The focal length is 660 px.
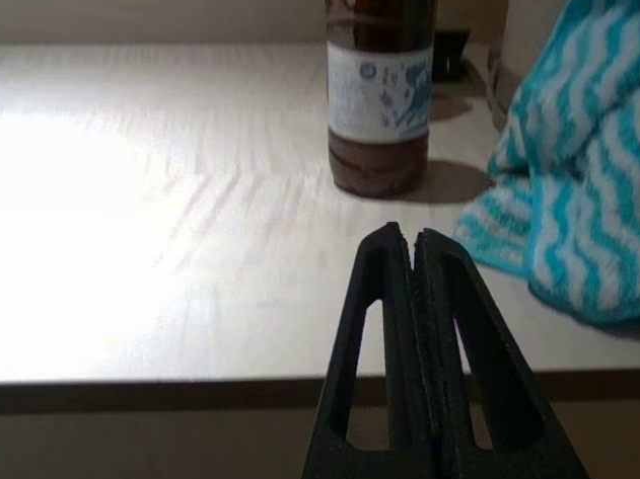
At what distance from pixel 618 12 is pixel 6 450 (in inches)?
14.69

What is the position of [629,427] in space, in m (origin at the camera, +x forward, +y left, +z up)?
(0.302, -0.151, -0.092)

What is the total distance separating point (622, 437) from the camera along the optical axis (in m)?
0.305

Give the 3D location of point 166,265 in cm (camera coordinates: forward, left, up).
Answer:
(37.0, 8.4, -1.5)

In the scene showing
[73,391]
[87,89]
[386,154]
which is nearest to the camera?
[73,391]

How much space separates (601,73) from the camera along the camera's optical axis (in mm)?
326

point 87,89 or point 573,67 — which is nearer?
point 573,67

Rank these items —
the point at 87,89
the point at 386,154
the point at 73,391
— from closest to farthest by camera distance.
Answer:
the point at 73,391
the point at 386,154
the point at 87,89

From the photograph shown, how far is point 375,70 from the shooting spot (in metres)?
0.386

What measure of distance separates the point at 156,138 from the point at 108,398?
283 mm

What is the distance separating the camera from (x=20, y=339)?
1.045 ft

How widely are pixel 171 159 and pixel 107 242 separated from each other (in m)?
0.118

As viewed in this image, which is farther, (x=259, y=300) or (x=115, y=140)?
(x=115, y=140)

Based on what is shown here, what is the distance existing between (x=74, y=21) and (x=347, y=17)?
483mm

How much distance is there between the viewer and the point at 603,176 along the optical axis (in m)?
0.321

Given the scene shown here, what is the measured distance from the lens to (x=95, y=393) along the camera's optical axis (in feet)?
0.964

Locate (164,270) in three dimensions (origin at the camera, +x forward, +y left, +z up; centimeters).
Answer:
(36.6, 8.5, -1.8)

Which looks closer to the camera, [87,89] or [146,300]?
[146,300]

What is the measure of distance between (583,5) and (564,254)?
0.456 feet

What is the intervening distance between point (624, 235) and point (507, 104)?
0.736 ft

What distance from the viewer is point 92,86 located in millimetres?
644

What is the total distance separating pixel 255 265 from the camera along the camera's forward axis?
1.206 ft

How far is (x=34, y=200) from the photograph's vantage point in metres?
0.442
